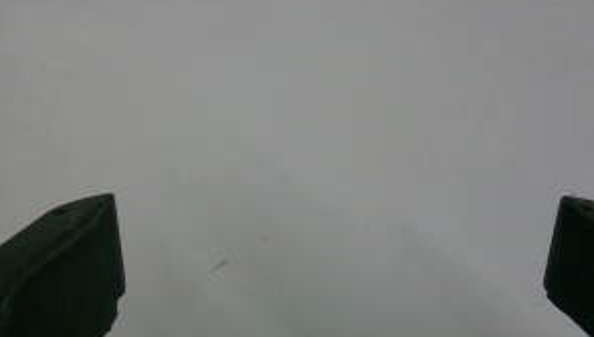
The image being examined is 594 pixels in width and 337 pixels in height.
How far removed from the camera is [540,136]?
212mm

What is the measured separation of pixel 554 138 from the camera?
0.212 metres

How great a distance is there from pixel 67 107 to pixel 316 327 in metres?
0.140

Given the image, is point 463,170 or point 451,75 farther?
point 451,75

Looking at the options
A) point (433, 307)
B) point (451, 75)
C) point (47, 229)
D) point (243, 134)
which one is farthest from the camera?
point (451, 75)

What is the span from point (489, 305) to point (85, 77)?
0.641ft

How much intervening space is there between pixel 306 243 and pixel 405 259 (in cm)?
3.7

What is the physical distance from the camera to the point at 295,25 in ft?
0.827

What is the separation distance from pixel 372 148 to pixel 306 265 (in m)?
0.067

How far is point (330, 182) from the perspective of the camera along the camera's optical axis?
0.178m

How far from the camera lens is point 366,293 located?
0.487 ft

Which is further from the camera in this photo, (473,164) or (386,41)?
(386,41)

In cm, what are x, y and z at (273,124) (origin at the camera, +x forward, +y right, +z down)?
(19.7, -1.0, -2.0)

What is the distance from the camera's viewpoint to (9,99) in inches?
7.46

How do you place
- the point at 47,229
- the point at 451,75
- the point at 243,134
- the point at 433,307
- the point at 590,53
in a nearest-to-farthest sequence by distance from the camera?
the point at 47,229, the point at 433,307, the point at 243,134, the point at 451,75, the point at 590,53

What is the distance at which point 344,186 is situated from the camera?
17.8cm

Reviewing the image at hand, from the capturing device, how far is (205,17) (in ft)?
0.811

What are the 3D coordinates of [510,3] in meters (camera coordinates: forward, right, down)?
(0.299, 0.144, -0.112)

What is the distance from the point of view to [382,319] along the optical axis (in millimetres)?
143

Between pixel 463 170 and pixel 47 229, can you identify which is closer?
pixel 47 229

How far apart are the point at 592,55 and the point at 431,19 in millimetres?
99

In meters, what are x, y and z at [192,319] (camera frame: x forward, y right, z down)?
(0.136, -0.033, 0.048)

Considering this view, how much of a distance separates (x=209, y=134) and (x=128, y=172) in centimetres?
3.7
